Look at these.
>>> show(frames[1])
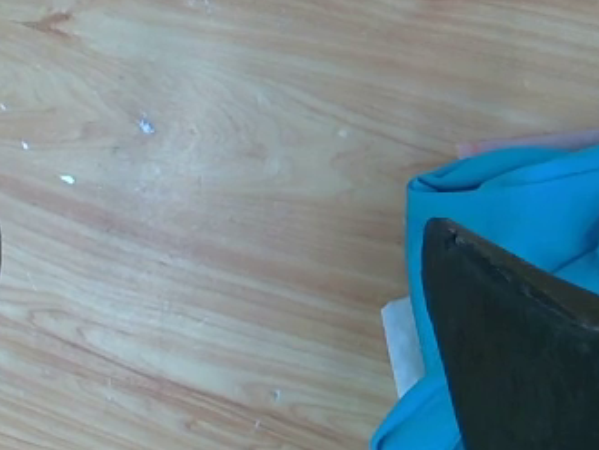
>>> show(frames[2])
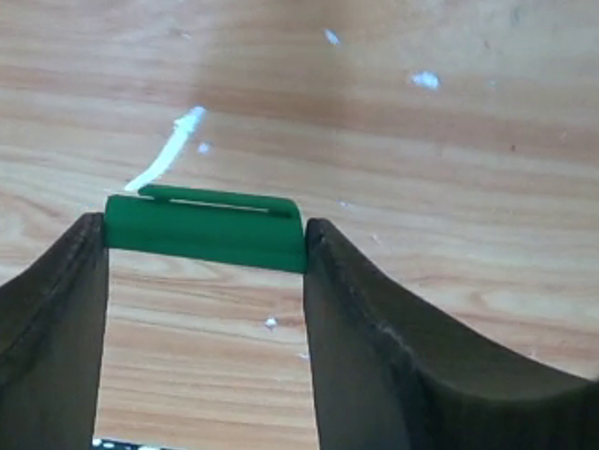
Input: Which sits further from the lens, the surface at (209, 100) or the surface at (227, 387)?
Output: the surface at (227, 387)
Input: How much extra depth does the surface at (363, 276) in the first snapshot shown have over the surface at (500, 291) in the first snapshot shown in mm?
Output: 174 mm
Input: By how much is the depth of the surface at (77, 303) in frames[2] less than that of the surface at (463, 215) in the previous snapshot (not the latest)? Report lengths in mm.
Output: 138 mm
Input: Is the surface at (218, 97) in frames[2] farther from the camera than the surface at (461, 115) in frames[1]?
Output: no
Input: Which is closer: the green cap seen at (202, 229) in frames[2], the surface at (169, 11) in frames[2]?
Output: the green cap seen at (202, 229) in frames[2]
